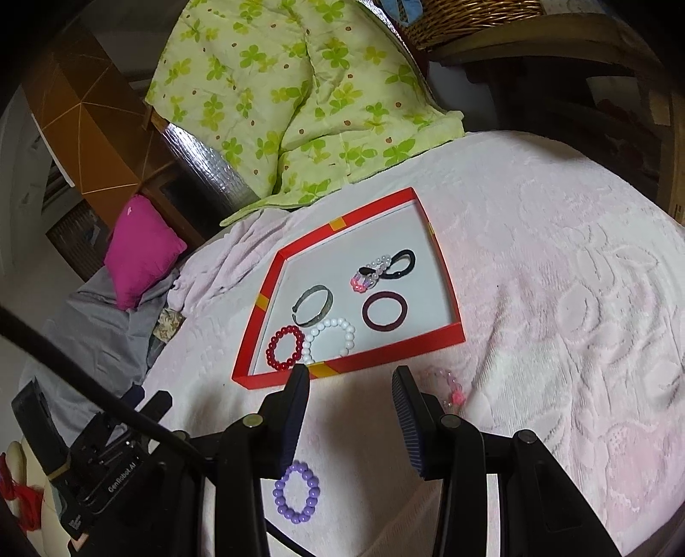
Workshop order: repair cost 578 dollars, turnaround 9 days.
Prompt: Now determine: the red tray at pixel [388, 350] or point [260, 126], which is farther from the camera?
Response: point [260, 126]

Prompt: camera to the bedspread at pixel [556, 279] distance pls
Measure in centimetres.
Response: 19.4

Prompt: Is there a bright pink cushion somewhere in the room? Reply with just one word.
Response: Yes

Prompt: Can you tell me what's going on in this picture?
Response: A black gripper is held over a pale, textured bedspread where a red-edged tray holds several bracelets and bands, with a couple more beaded pieces lying outside it.

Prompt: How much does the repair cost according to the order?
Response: The repair costs 578 dollars.

